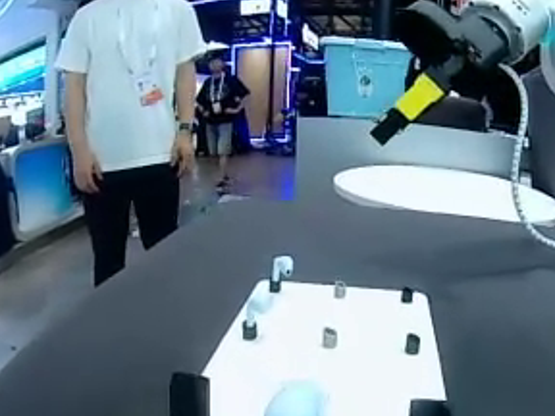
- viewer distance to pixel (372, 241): 51.8 cm
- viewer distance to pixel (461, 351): 26.4 cm
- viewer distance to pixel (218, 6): 568.0 cm
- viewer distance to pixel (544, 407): 19.2 cm
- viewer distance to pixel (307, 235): 54.2 cm
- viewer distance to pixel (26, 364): 26.4 cm
